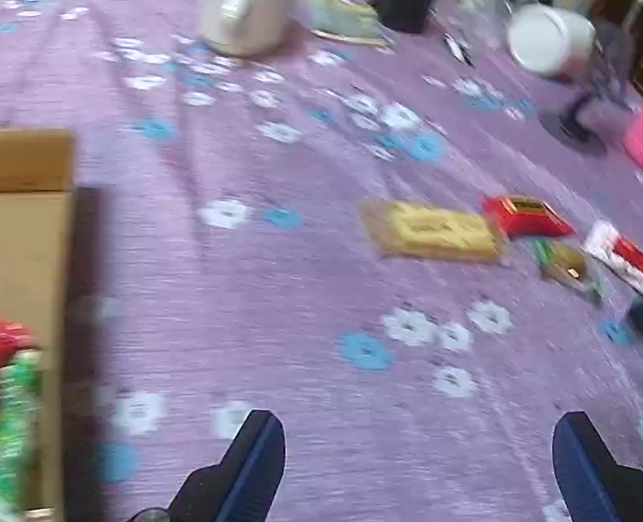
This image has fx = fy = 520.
the black box at pixel 404,8 vs the purple flowered tablecloth at pixel 274,321 farther:
The black box.
the spot at pixel 88,478 observed depth:
6.5 in.
estimated depth of the spot at pixel 305,416:
8.0 in.
viewer distance to the white mug at pixel 245,8:
14.4 in.
distance camera to the red packet at pixel 525,215:
12.4 in.
the white bowl at pixel 550,38 minus the yellow biscuit packet at pixel 433,230 depth:
8.7 in.
measured depth of the spot at pixel 343,12:
20.7 in.
